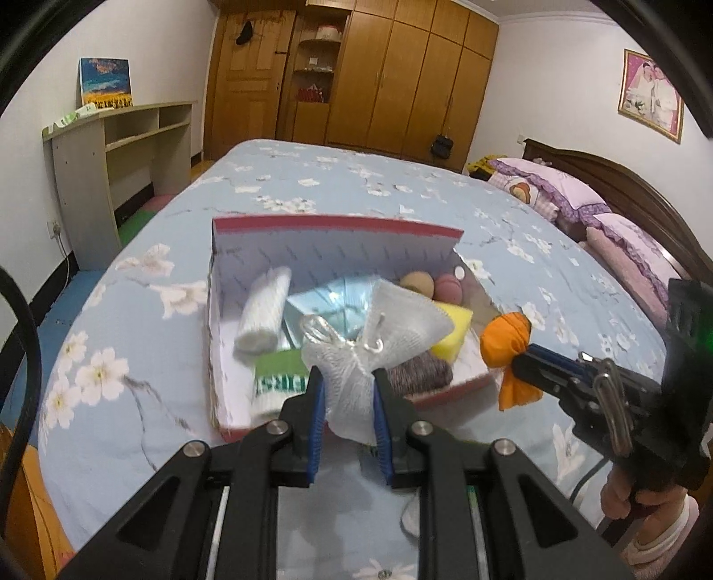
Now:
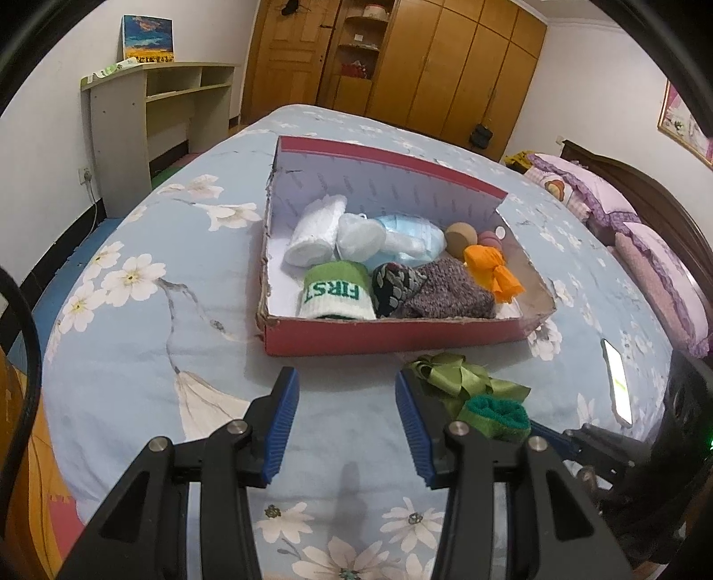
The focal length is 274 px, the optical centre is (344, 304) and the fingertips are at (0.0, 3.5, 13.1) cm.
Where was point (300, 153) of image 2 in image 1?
[236, 233]
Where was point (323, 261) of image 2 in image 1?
[271, 346]
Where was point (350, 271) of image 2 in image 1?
[295, 362]
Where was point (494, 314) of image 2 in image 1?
[449, 380]
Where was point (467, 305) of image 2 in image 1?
[417, 379]
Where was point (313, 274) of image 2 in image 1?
[261, 365]
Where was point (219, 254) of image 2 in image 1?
[174, 344]
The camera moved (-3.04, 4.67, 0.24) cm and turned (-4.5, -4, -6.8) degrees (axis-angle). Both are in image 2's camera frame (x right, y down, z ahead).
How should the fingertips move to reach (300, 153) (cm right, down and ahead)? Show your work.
Match in image 1: (236, 233)
Lens distortion: too large to triangulate
Estimated depth ≈ 21.9 cm
Right of the camera ≈ -4.1 cm
Down from the camera ≈ -13.7 cm
Offset = (right, down, depth) − fingertips = (-4.1, -13.7, 21.9) − (0.0, 3.5, 13.1) = (-4.1, -17.2, 8.8) cm
Would closing now pinch that exact spot? no
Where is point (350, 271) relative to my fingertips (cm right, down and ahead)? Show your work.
Match in image 1: (295, 362)
Lens distortion: small
Without the rotation = (295, 362) rotated by (4.5, 4, 6.8) degrees = (310, 334)
Parallax in y = 334 − 271 = 63 px
Pixels from centre = 334 − 304 = 30 px
Depth = (focal length × move down − pixels from centre × move ahead) ÷ parallax = (274 × 4.67 − 30 × 0.24) ÷ 63 = (1279.58 − 7.2) ÷ 63 = 1272.38 ÷ 63 = 20.2 cm
Right of the camera = (x − centre x) × depth ÷ focal length = (350 − 344) × 20.2 ÷ 274 = 0.4 cm
Down from the camera = (y − centre y) × depth ÷ focal length = (271 − 304) × 20.2 ÷ 274 = -2.4 cm
Offset = (right, down, depth) − fingertips = (0.4, -2.4, 20.2) − (0.0, 3.5, 13.1) = (0.4, -5.9, 7.1) cm
Would closing now pinch that exact spot? no
